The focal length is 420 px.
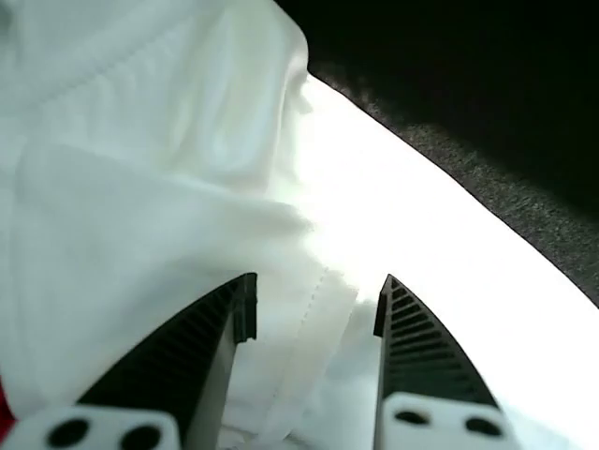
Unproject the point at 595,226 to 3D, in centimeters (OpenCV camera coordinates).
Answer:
(10.0, 0.3, 13.9)

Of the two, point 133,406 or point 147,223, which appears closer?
point 133,406

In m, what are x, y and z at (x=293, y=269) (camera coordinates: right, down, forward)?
(0.001, 0.018, 0.151)

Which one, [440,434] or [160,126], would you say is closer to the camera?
[440,434]

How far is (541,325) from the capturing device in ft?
0.48

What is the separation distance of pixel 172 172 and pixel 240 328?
0.205ft

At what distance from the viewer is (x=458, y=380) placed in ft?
0.30

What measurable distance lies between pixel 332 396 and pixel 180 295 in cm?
6.6

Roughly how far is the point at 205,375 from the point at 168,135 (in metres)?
0.09

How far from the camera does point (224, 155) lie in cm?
14.9

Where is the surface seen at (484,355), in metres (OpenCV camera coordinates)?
(0.068, 0.048, 0.149)

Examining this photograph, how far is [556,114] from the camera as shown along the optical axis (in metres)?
0.13

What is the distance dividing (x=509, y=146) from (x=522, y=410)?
3.68 inches

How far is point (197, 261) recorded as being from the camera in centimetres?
15.1

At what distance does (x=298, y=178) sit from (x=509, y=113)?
0.232 feet

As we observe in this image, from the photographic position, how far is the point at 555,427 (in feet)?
0.50

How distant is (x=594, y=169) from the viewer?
136mm

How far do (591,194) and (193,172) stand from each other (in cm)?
13.2

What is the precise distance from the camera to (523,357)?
0.15 m

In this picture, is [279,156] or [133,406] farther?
[279,156]

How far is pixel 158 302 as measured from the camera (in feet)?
0.51
